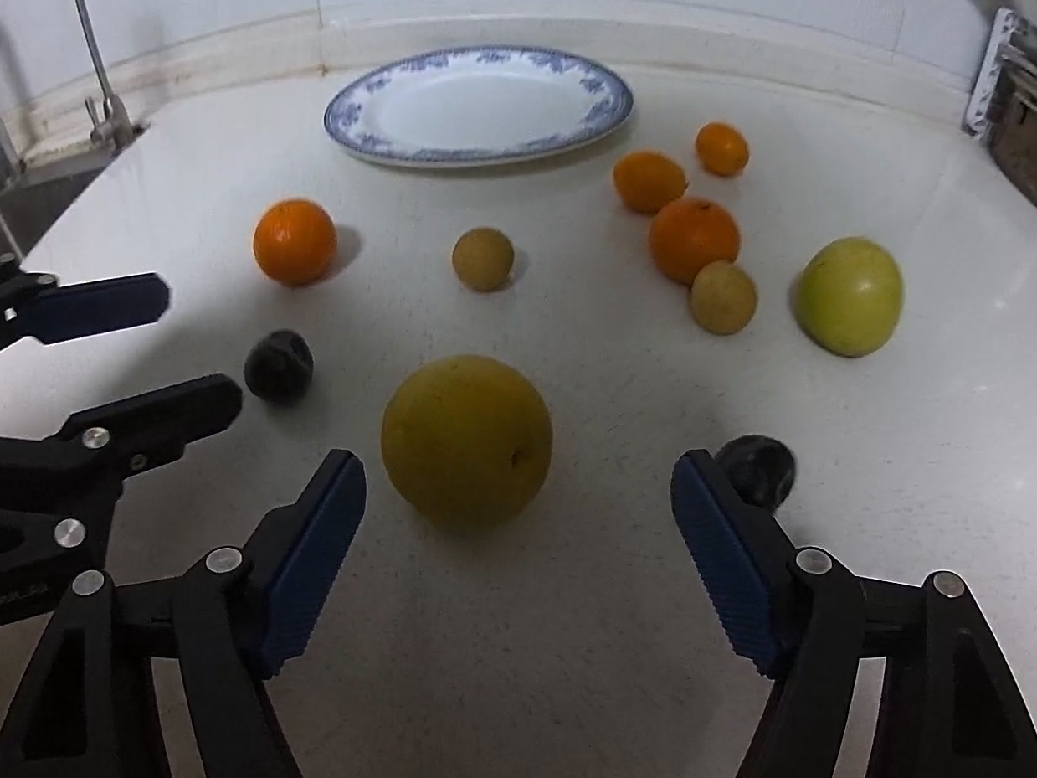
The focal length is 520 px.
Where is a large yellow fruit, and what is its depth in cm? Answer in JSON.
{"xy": [466, 432], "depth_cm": 12.4}
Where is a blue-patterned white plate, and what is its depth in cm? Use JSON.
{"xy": [490, 103], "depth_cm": 35.4}
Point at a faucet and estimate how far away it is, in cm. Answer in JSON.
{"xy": [113, 126], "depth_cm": 37.4}
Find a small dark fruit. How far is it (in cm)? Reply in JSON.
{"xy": [280, 368], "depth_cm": 16.7}
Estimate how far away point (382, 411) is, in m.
0.179
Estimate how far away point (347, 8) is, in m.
0.407
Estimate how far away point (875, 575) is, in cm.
12.5
